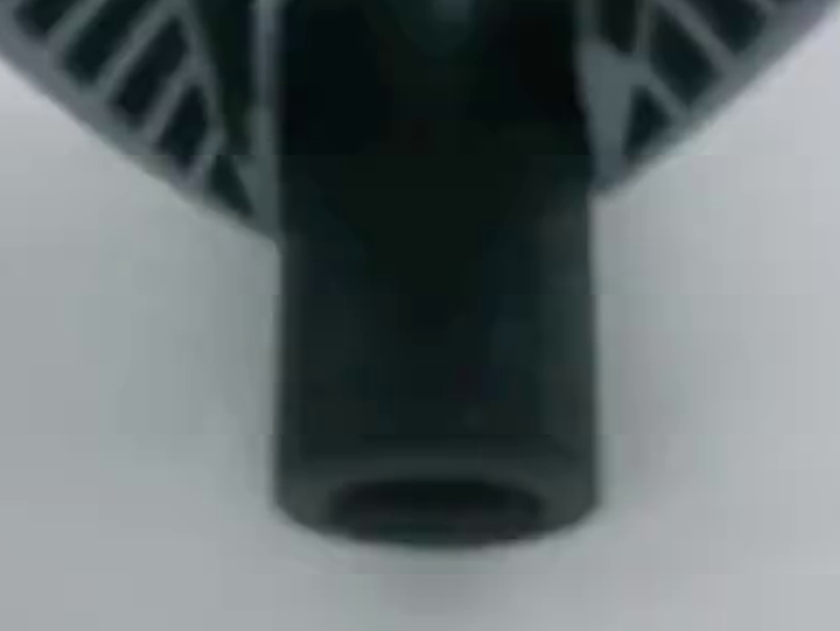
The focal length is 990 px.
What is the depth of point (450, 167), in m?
0.083
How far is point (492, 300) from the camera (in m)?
0.081
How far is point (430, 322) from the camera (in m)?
0.081
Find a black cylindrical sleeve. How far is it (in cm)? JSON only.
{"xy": [435, 324], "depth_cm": 8.0}
